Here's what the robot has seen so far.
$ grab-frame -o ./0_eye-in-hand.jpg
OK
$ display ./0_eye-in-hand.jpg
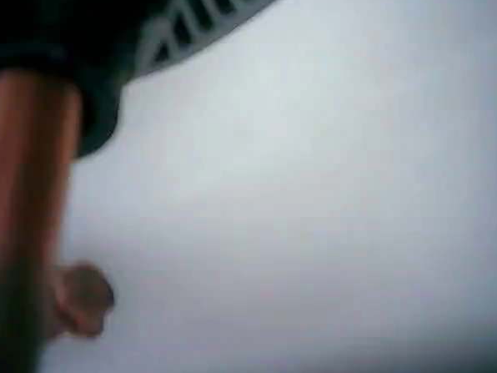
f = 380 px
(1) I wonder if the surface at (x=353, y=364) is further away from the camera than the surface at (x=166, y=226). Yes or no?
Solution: No.
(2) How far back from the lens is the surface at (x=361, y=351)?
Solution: It's 19.5 centimeters away.
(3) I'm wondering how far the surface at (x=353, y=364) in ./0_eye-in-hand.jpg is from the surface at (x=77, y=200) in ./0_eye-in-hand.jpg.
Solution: That's roughly 18.4 centimeters.
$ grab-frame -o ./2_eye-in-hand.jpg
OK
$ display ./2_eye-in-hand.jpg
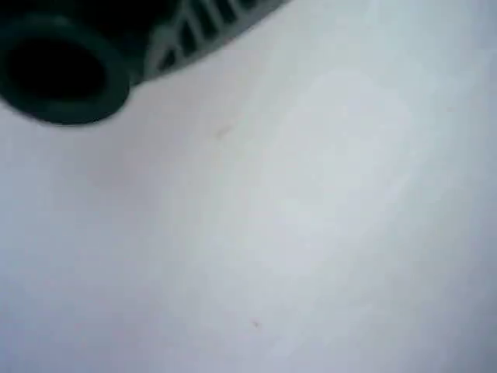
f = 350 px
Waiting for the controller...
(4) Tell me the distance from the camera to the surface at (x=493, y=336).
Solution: Roughly 21.6 centimeters.
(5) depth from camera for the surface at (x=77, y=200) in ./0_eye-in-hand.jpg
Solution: Estimated at 23.5 centimeters.
